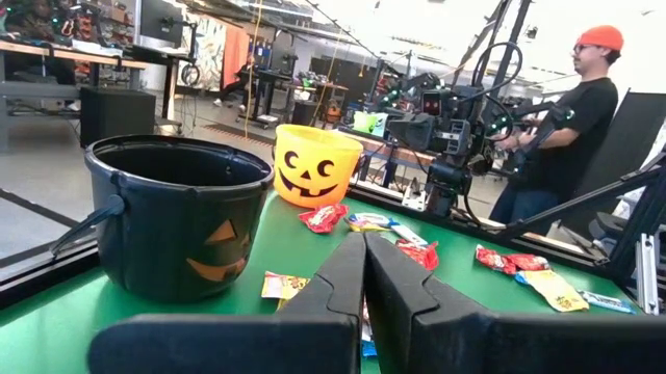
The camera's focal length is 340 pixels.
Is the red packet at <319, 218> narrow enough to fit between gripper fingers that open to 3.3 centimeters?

No.

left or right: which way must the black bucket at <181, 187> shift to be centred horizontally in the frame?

right

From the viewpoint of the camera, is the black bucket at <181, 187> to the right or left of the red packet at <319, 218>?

left

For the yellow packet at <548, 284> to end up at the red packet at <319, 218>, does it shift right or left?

left

